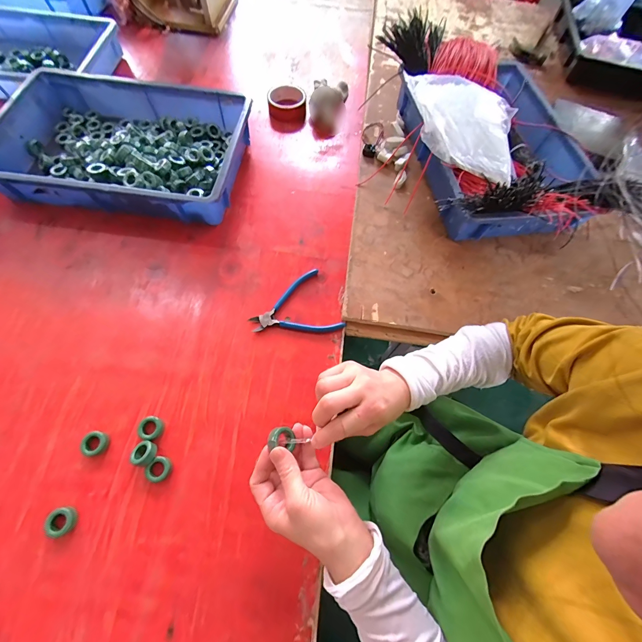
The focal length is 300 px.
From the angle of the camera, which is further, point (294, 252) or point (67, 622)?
point (294, 252)

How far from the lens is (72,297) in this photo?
19.02 inches

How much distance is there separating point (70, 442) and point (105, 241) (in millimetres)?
338

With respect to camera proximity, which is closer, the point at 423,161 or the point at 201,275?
the point at 201,275

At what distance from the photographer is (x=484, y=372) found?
15.70 inches

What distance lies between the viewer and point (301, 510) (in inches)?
11.14

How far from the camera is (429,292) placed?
0.521 meters

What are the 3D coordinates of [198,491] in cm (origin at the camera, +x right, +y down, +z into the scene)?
(-15.9, 22.2, 39.1)

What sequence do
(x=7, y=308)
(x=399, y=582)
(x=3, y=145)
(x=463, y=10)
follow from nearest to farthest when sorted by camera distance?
(x=399, y=582) → (x=7, y=308) → (x=3, y=145) → (x=463, y=10)

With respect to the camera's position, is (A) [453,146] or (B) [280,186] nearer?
(A) [453,146]

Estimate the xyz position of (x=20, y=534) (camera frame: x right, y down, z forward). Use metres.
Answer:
(-0.366, 0.259, 0.365)

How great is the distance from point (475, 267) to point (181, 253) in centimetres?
52.8

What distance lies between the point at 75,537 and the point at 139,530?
0.243 feet

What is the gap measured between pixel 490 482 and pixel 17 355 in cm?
66.3

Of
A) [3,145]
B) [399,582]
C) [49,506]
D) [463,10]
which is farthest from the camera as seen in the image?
[463,10]

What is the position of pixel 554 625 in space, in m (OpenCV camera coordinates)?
(0.172, 0.224, 0.221)

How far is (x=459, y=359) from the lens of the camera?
1.272 feet

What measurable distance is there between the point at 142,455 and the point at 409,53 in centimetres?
88.5

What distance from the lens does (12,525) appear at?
1.208 ft

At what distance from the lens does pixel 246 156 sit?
2.101 feet

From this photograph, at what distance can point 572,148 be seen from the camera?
591 millimetres

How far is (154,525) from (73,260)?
1.453 ft

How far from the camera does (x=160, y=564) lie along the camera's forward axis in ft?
1.182
